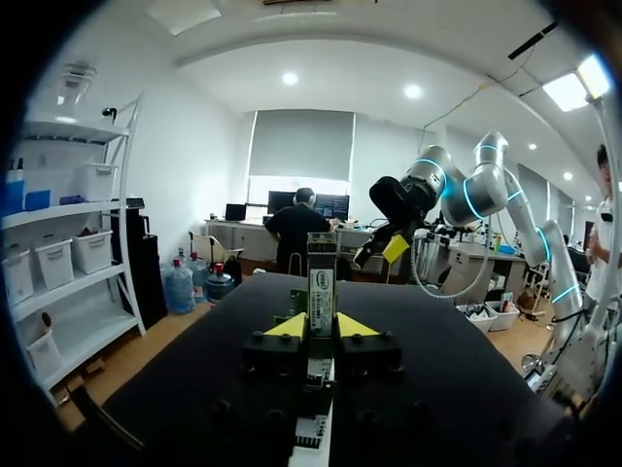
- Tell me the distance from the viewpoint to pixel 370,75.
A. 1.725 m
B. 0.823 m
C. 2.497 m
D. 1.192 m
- A
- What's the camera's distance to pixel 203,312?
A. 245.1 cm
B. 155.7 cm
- B
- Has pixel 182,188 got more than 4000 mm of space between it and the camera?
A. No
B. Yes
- A
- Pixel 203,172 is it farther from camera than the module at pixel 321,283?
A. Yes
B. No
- A
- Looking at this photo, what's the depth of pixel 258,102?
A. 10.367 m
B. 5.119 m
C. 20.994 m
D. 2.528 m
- D
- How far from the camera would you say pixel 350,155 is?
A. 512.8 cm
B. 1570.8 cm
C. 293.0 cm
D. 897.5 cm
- C
